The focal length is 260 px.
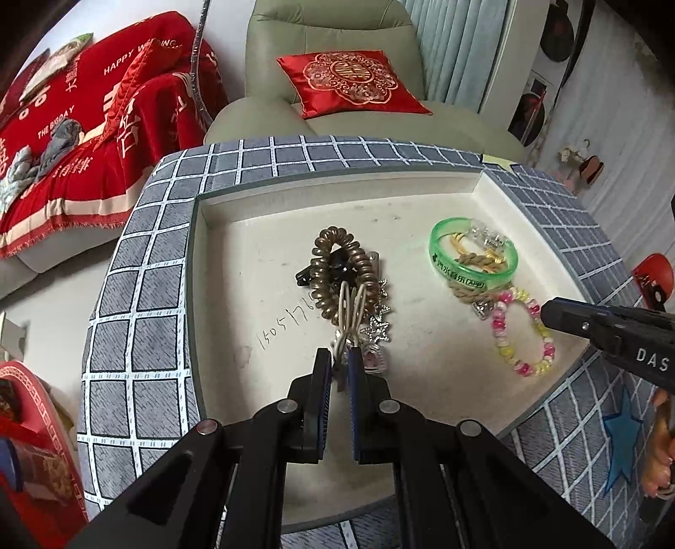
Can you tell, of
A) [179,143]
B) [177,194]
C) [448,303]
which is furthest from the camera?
[179,143]

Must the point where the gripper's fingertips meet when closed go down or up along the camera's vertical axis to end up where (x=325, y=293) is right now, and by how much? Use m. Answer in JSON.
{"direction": "up", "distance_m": 0.032}

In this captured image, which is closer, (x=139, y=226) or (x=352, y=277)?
(x=352, y=277)

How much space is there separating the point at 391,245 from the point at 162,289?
174mm

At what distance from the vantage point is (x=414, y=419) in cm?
7.2

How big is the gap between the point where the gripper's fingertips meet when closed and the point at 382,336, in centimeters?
3.2

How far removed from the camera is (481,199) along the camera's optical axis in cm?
25.1

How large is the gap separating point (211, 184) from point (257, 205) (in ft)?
0.295

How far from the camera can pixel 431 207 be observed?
23.1 centimetres

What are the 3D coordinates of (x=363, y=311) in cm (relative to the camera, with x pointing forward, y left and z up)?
(14.4, -1.3, -1.2)

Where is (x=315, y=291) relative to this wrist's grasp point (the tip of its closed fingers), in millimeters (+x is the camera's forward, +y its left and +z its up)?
(18, 14, 33)

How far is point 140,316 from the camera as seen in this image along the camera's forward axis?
0.139 meters

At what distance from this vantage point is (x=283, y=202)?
19.4cm

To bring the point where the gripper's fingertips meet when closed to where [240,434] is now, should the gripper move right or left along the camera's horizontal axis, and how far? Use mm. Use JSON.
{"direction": "left", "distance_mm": 32}

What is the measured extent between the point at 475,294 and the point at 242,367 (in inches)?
6.10

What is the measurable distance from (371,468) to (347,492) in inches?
0.71

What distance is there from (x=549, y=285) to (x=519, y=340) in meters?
0.086

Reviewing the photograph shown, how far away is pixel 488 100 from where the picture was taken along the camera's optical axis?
0.803 meters

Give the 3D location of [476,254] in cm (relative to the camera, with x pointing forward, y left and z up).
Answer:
(20.1, -11.7, 2.9)

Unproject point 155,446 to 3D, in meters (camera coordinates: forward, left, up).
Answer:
(0.101, 0.107, -0.091)

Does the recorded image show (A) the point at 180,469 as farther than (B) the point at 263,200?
No

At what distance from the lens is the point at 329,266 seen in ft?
0.495

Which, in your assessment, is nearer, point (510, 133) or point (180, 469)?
point (180, 469)

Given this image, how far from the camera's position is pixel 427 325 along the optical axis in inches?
6.27

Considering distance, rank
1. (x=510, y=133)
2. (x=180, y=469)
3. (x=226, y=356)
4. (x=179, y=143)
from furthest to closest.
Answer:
1. (x=510, y=133)
2. (x=179, y=143)
3. (x=226, y=356)
4. (x=180, y=469)

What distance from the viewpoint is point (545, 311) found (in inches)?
5.41

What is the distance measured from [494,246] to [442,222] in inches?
1.99
